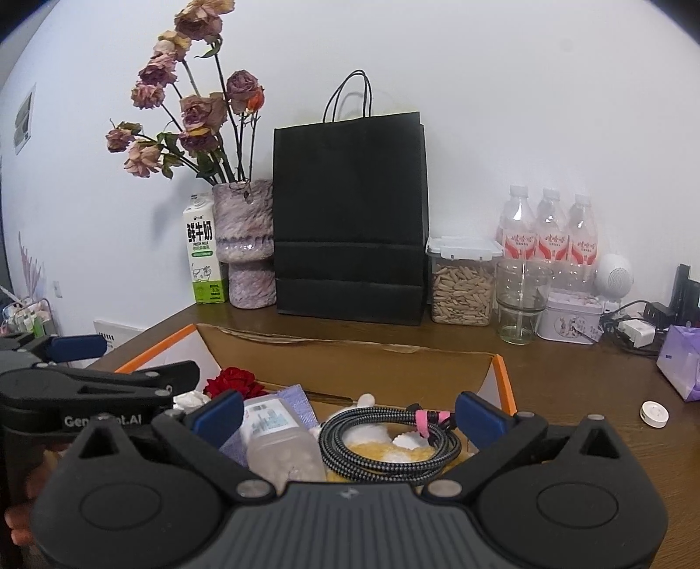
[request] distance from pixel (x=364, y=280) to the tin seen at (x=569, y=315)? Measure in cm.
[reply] 33.3 centimetres
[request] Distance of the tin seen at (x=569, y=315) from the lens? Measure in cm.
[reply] 41.7 centimetres
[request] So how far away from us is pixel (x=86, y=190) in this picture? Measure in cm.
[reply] 81.8 centimetres
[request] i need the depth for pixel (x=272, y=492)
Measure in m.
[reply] 0.055 metres
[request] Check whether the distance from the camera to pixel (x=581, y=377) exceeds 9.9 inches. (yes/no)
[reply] Yes
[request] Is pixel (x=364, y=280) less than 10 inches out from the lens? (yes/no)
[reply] No
